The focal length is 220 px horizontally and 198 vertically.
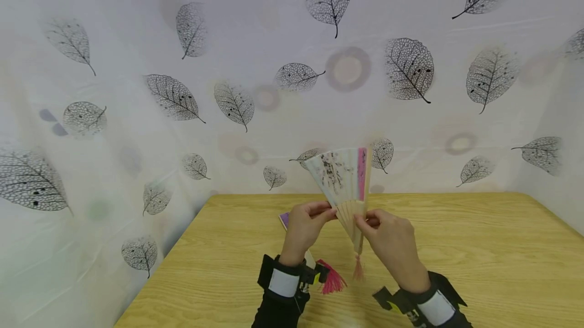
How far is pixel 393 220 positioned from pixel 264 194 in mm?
502

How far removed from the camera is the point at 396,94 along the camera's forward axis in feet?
1.645

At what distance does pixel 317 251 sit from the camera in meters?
0.532

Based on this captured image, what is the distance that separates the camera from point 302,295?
330mm

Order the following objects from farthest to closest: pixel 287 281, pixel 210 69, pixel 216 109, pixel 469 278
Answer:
pixel 216 109 → pixel 210 69 → pixel 469 278 → pixel 287 281

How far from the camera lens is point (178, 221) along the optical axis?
0.684m

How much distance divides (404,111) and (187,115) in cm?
57.6

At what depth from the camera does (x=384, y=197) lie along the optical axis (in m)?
0.675

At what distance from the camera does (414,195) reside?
2.191ft

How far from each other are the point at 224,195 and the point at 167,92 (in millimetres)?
408

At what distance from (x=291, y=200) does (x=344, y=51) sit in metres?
0.491

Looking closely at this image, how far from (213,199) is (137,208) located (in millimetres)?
270

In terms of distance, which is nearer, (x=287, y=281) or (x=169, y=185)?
(x=287, y=281)

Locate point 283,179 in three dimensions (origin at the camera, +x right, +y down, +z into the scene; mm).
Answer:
(-31, 58, 713)

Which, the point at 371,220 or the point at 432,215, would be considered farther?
the point at 432,215

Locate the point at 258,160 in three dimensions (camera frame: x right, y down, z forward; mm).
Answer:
(-106, -12, 677)

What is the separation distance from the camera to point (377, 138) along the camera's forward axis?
583mm

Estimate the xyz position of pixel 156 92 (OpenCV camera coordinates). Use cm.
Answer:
(-34.6, -20.0, 54.7)

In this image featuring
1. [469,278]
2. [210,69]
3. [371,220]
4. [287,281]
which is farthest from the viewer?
[210,69]

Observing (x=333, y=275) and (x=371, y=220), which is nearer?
(x=371, y=220)

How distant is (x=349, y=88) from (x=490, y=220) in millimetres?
514

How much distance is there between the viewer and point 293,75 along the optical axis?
506 millimetres

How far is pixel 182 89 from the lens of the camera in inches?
22.39
